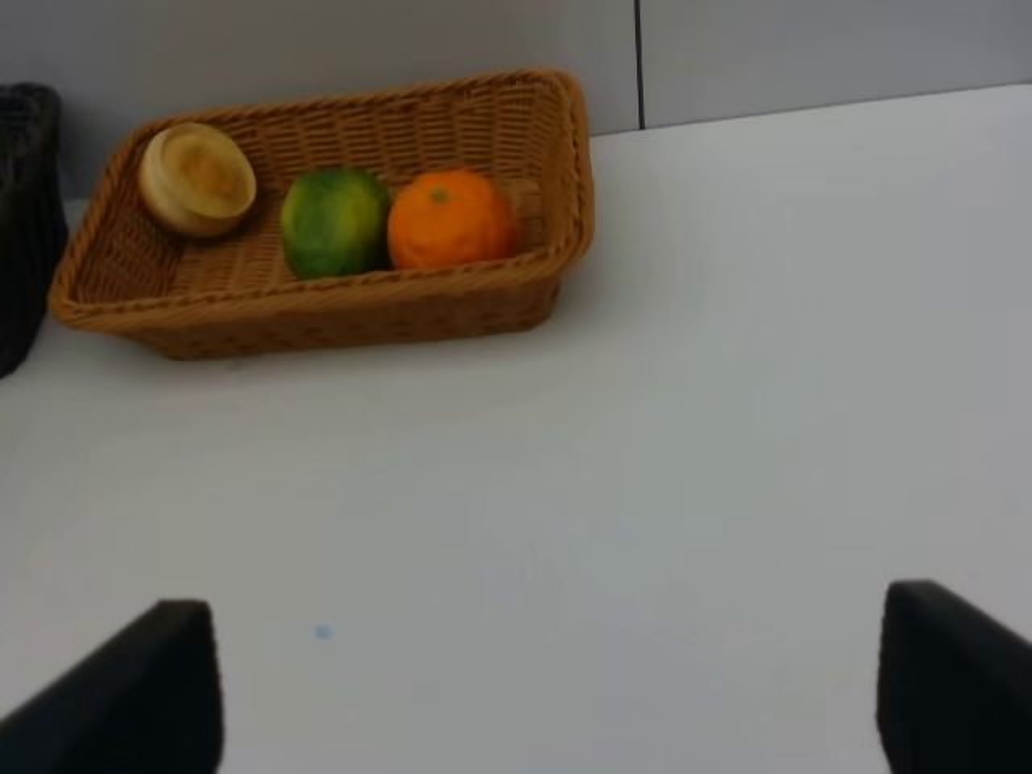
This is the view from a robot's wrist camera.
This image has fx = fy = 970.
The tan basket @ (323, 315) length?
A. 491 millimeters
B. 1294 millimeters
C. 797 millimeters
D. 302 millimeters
D. 302 millimeters
